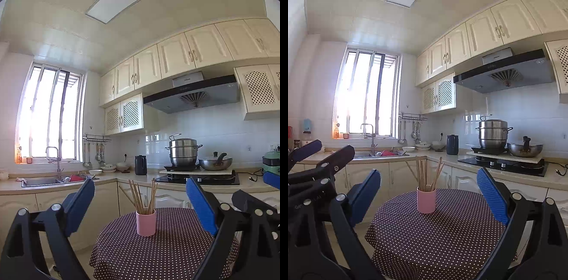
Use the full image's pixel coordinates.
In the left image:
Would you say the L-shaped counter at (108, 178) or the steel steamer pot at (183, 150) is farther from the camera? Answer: The L-shaped counter lies farther out.
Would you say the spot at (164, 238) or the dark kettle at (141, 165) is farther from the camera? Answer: The dark kettle at (141, 165) lies farther out.
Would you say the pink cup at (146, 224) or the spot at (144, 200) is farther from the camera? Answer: The spot at (144, 200) lies farther out.
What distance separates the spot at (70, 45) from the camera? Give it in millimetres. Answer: About 1113 mm from the camera.
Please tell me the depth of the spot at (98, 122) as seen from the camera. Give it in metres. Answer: Somewhere near 1.856 m.
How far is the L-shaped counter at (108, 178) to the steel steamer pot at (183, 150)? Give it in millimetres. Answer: That's roughly 761 mm.
